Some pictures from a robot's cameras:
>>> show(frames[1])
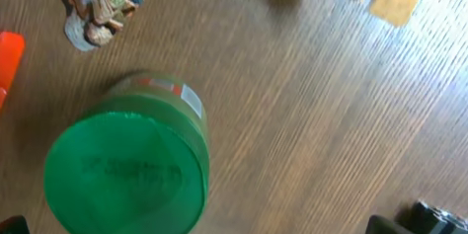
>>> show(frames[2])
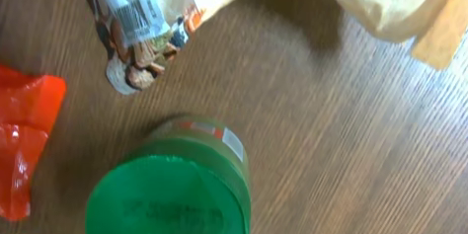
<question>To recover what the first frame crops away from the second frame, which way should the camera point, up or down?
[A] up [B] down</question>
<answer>[A] up</answer>
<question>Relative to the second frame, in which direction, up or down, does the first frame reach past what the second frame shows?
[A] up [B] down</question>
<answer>[B] down</answer>
